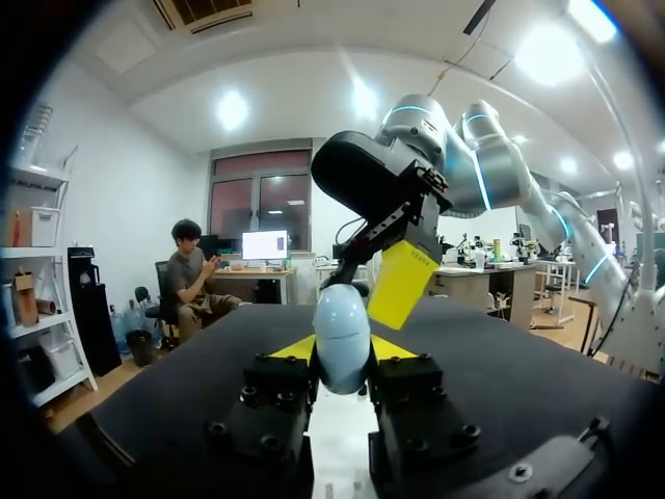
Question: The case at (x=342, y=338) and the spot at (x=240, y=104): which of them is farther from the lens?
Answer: spot at (x=240, y=104)

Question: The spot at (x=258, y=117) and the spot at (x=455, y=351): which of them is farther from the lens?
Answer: spot at (x=258, y=117)

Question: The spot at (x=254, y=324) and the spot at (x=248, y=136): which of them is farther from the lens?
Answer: spot at (x=248, y=136)

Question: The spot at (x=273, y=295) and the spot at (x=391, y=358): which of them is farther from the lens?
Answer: spot at (x=273, y=295)

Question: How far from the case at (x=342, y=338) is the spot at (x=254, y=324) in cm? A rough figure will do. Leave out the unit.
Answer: 45

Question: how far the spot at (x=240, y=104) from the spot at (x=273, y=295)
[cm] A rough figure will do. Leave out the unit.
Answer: 207

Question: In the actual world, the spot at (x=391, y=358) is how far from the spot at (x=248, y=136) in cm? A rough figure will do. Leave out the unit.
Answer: 308

